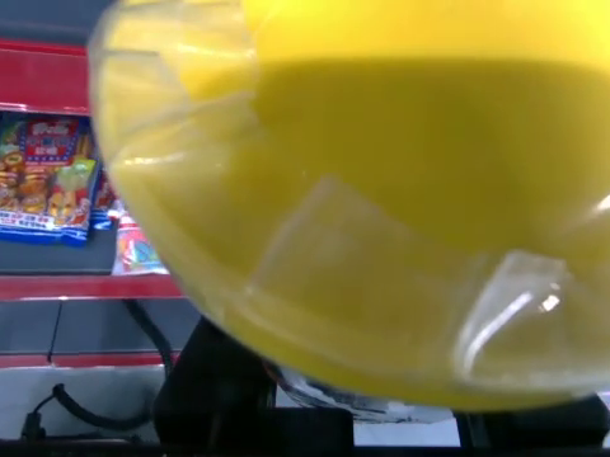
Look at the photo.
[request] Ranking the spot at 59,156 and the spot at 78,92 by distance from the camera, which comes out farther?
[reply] the spot at 59,156
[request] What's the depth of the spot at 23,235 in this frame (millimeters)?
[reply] 591 millimeters
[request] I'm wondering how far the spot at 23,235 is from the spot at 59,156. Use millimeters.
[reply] 126 millimeters
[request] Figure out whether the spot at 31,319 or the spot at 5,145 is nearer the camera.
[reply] the spot at 5,145
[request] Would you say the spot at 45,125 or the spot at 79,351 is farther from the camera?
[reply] the spot at 79,351
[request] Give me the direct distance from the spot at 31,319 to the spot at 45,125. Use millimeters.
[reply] 491 millimeters
